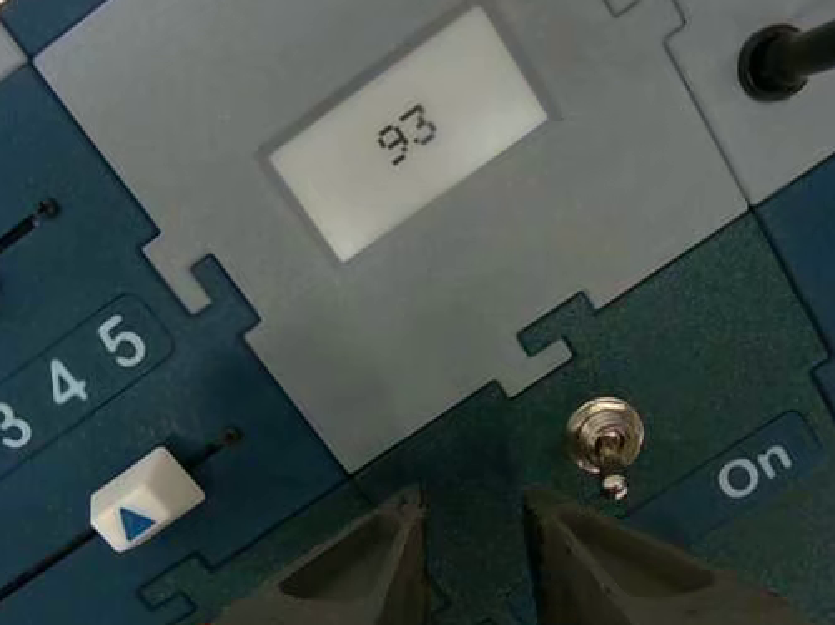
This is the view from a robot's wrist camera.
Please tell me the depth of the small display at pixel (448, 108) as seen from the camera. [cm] 13.4 centimeters, roughly.
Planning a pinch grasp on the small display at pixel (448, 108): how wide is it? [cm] 2.4 centimeters or so.
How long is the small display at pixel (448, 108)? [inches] I'd say 1.9 inches.
